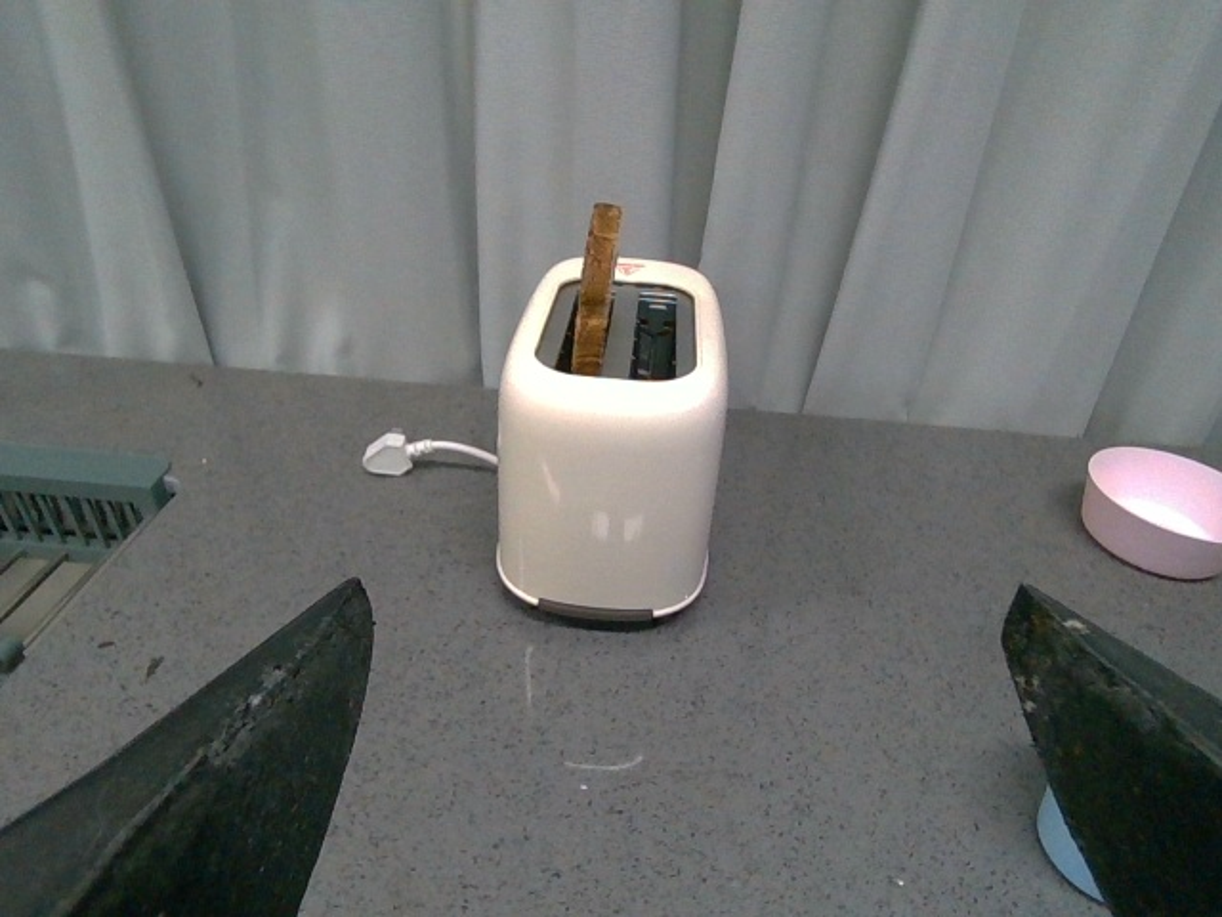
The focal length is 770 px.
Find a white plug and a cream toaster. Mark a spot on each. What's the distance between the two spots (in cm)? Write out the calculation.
White plug: at (392, 457), depth ≈ 60.0 cm
Cream toaster: at (611, 480), depth ≈ 41.4 cm
Offset across the image ≈ 17.3 cm
Depth offset = 60.0 - 41.4 = 18.6 cm
Total distance = sqrt(offset across the image^2 + depth offset^2) = sqrt(17.3^2 + 18.6^2) = 25.4 cm
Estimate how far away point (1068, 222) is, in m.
0.61
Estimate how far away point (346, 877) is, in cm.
34.4
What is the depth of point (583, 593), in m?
0.46
